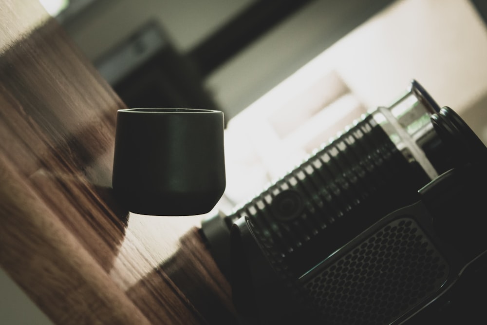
How wide is the dark gray ceramic cup at (x=168, y=161) where the fingers would close on it? Best guess: 6.6 cm.
Longest visible extent of the cup rim at (x=166, y=110)? Around 7.2 cm long.
Estimate, in the real 3D scene, the distance from the dark gray ceramic cup at (x=168, y=161) to the cup rim at (x=166, y=110). About 8.4 cm, straight-line.
